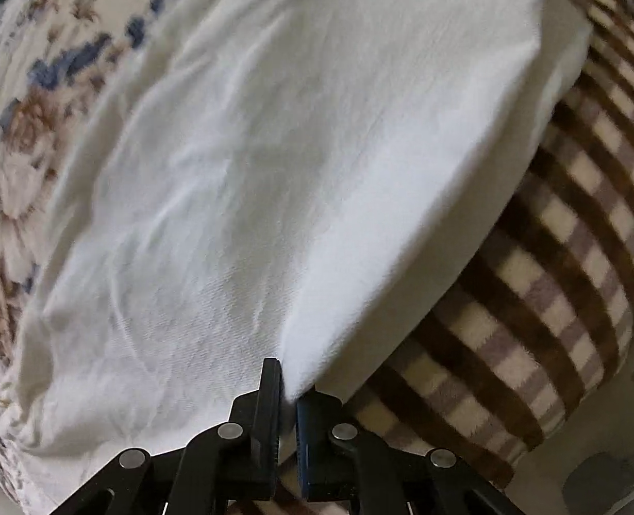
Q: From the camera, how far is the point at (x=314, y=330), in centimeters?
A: 11.0cm
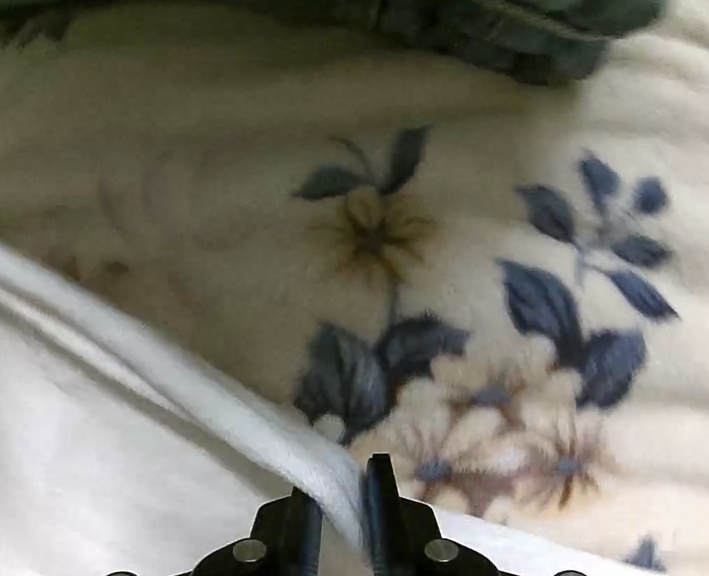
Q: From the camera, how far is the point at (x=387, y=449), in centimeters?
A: 11.8cm
